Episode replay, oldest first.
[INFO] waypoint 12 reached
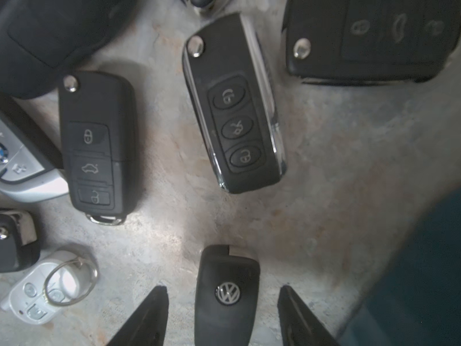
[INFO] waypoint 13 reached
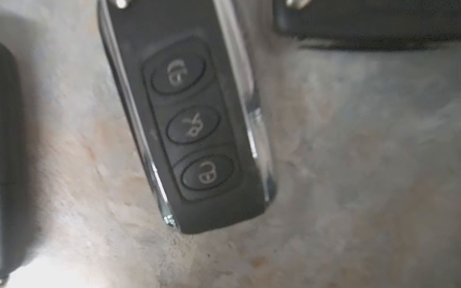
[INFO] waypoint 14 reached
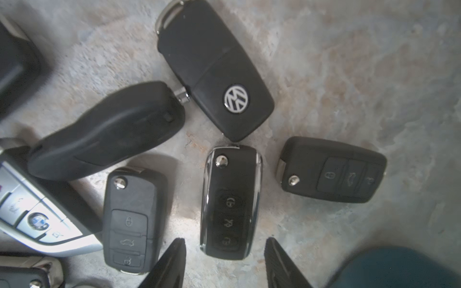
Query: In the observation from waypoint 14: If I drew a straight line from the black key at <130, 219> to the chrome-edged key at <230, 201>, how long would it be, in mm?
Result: 59 millimetres
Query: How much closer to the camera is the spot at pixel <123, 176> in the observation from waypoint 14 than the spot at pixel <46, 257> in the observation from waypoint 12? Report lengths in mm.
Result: 23 millimetres
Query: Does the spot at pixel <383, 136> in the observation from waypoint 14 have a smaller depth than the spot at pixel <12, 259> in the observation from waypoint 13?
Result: No
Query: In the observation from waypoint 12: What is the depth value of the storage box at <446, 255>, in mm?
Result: 92 millimetres
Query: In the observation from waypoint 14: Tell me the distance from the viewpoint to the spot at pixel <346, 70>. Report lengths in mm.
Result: 103 millimetres
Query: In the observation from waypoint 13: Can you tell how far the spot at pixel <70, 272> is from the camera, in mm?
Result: 98 millimetres
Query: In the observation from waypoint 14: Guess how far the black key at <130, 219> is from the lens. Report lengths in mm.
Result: 94 millimetres
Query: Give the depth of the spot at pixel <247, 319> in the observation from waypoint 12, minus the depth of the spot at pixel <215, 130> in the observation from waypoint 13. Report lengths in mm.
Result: 22 millimetres
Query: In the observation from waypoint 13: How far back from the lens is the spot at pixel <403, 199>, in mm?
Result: 112 millimetres
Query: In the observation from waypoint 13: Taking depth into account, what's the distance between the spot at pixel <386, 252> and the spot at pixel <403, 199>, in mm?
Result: 17 millimetres
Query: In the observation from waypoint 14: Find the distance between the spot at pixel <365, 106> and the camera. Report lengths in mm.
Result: 108 millimetres
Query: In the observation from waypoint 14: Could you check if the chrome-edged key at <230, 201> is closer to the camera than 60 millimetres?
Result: No
